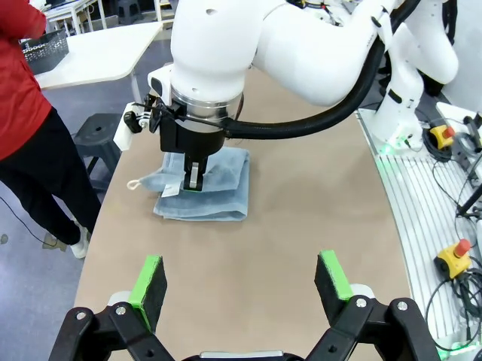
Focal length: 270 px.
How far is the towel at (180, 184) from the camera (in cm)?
55.8
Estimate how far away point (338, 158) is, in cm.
60.5
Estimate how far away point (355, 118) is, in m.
0.704
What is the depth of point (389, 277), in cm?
42.7
